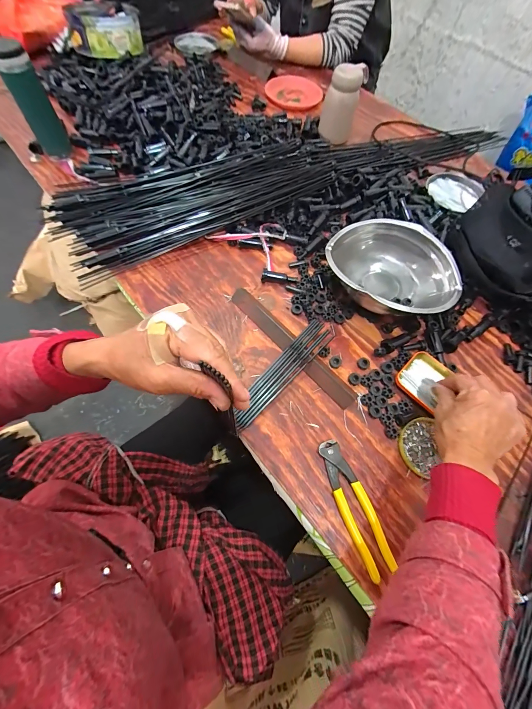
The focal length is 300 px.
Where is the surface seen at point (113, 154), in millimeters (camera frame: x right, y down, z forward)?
(-351, -461, 670)

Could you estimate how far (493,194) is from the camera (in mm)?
558

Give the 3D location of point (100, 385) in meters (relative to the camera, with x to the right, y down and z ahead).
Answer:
(-0.171, 0.031, 0.306)

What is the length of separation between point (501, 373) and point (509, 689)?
1.311ft

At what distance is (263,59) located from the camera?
977 mm

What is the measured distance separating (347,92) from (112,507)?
39.40 inches

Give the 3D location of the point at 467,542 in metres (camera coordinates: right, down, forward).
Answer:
(0.182, 0.170, 0.273)

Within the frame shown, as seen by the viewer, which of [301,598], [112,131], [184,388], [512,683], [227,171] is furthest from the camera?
[301,598]

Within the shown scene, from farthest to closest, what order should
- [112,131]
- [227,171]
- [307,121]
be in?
[307,121] > [112,131] > [227,171]

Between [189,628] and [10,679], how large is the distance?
33.5 cm

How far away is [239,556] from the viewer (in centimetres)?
49.2

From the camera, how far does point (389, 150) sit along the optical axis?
76.6cm

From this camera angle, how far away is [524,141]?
4.064ft

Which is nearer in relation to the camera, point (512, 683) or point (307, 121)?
point (512, 683)

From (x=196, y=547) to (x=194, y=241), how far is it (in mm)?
539

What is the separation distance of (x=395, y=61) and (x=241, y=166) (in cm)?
177.8

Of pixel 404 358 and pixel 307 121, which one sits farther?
pixel 307 121

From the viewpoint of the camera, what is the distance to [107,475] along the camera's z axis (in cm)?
49.3

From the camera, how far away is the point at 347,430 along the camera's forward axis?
17.37 inches

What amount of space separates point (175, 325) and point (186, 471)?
0.460 m

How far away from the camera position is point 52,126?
0.638 meters

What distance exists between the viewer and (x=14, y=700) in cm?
14.6

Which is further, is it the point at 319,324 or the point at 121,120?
the point at 121,120
